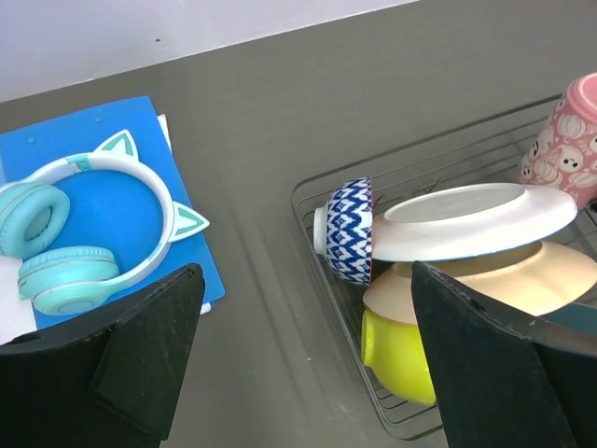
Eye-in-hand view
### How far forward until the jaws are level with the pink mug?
Counting only the direction the gripper points, the pink mug is ahead of the jaw tips by 20.6 centimeters.

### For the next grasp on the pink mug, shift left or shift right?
Compared with the jaws, the pink mug is off to the right.

